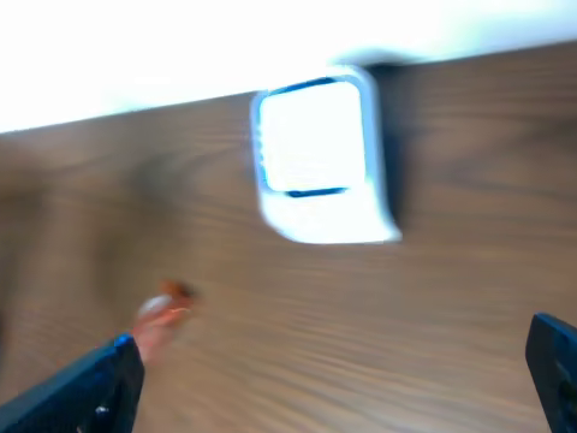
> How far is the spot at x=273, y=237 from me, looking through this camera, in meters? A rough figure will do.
I'd estimate 0.38 m.
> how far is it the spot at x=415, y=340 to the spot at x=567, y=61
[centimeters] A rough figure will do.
Straight line: 24 cm.
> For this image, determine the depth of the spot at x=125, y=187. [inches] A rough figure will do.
21 in, roughly.
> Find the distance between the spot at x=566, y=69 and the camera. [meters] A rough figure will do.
Looks like 0.27 m.
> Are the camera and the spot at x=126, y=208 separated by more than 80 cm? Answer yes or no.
No.
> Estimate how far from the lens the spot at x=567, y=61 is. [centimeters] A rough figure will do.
Depth: 27 cm.
